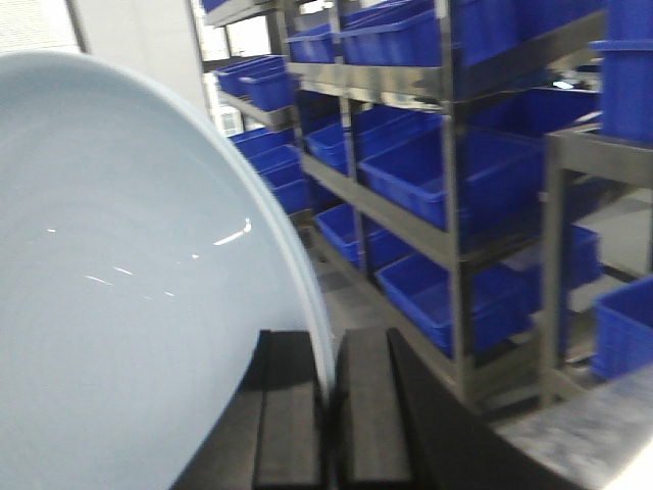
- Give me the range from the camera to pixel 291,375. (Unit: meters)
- Approx. 0.098 meters
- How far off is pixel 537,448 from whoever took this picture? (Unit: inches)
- Approx. 14.4 inches
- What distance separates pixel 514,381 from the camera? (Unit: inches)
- Approx. 65.3 inches
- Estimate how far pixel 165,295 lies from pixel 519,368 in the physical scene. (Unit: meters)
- Approx. 1.769 meters
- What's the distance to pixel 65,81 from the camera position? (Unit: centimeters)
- Approx. 13.9 centimeters
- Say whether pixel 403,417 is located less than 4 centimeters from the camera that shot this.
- No
